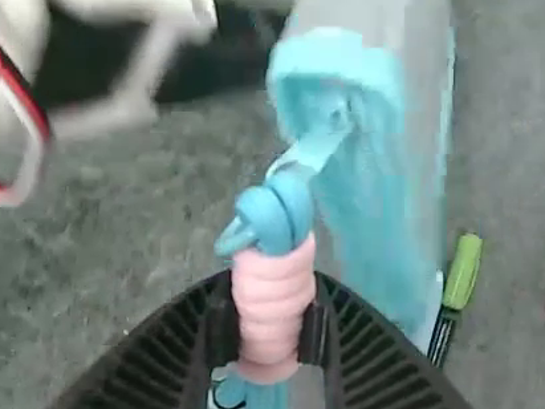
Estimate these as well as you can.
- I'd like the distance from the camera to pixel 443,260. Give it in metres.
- 0.325 metres.
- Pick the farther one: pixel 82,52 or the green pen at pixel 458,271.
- The green pen at pixel 458,271.
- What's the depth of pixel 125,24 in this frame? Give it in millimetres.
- 125 millimetres.
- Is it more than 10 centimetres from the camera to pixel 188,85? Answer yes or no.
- Yes.
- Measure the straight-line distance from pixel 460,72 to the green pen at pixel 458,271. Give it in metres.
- 0.115 metres.
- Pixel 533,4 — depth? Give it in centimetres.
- 35.7 centimetres.
